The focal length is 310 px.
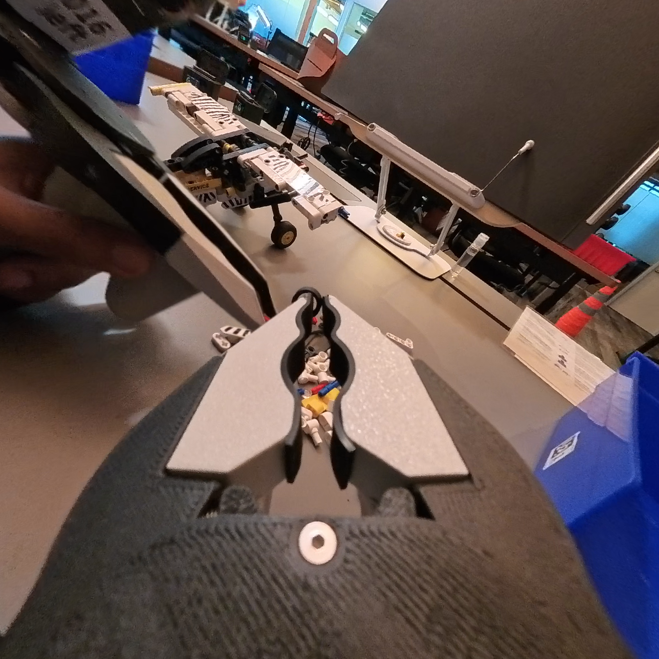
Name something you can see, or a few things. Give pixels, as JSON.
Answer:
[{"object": "black ring", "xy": [301, 295]}]

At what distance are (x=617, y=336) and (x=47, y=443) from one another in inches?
235.90

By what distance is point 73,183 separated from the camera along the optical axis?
0.441 ft

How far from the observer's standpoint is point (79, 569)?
49mm

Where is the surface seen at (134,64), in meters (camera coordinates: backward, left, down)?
(-0.453, 0.292, -0.400)

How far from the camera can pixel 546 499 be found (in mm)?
63

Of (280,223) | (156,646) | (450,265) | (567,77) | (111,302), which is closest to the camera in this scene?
(156,646)

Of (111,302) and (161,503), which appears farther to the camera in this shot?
(111,302)

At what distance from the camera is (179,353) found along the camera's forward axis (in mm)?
200

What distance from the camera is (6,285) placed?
14.2cm

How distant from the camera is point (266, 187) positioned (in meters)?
0.33

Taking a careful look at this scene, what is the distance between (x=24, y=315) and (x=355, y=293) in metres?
0.29

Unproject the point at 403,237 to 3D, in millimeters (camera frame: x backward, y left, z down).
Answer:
(-590, -137, -177)

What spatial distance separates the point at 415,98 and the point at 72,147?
1.674ft

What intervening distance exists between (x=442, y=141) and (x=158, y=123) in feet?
1.44

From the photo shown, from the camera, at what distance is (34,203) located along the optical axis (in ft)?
0.42

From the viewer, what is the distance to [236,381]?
0.281 feet

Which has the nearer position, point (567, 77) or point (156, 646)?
point (156, 646)
